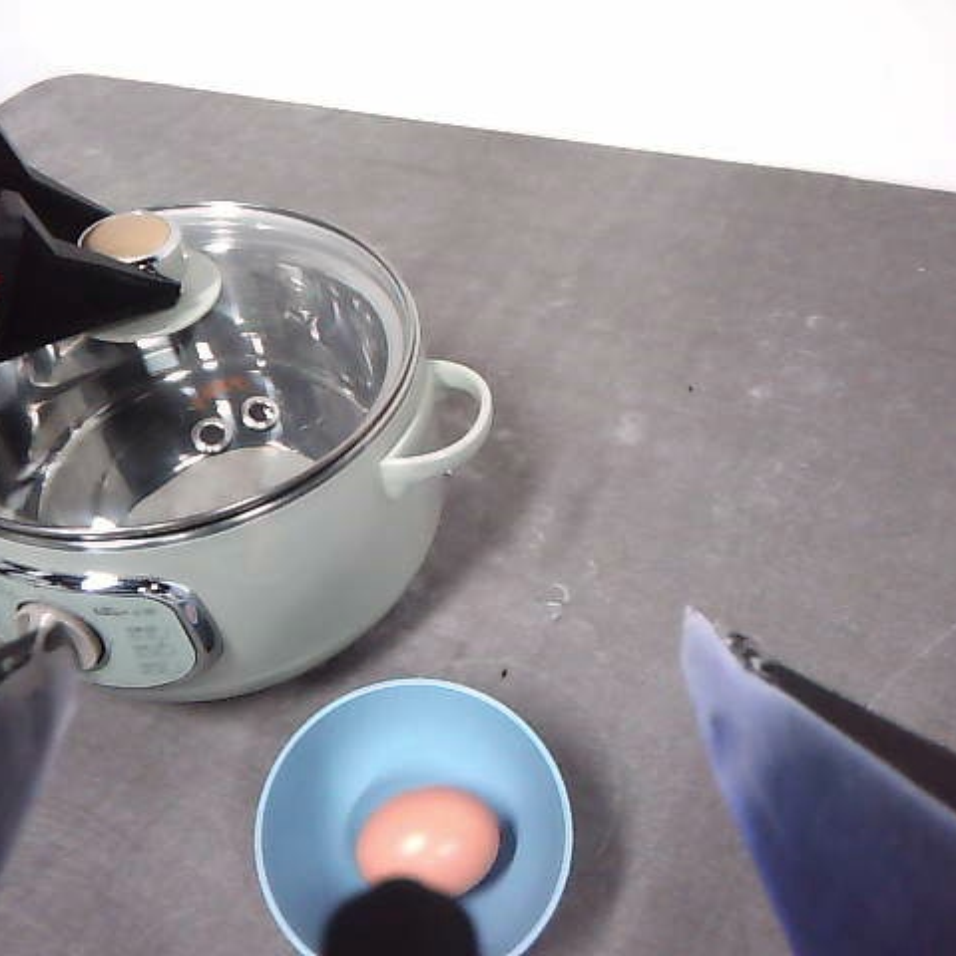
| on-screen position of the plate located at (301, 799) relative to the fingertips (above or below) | below |
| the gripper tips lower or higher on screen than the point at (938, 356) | lower |
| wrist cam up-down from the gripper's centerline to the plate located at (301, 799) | down by 186 millimeters |
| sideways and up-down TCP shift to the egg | right by 17 millimeters, down by 189 millimeters |
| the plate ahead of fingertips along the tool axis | 181 millimeters |
